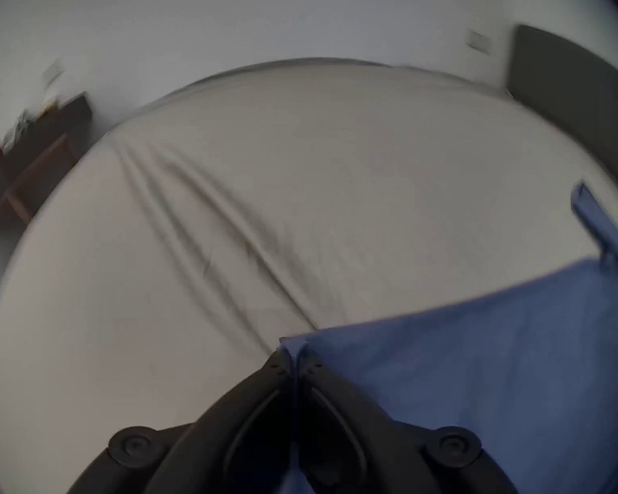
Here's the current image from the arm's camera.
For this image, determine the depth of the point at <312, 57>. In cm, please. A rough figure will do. 77 centimeters from the camera.
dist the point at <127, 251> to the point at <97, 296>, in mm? Around 52 millimeters.
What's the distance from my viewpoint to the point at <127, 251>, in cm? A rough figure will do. I'd say 16 centimeters.
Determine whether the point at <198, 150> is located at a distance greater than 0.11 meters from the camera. yes
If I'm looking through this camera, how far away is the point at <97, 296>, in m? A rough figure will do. I'd say 0.14 meters.
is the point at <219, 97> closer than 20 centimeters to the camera no
